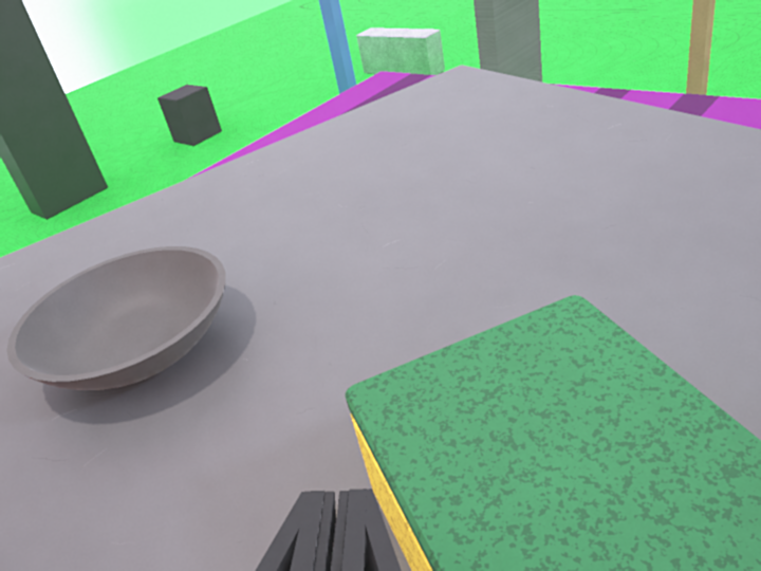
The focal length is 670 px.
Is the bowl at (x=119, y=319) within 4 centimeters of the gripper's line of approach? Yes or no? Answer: No.
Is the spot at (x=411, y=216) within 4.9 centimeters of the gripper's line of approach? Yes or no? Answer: Yes.
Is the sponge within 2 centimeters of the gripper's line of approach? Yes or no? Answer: No.
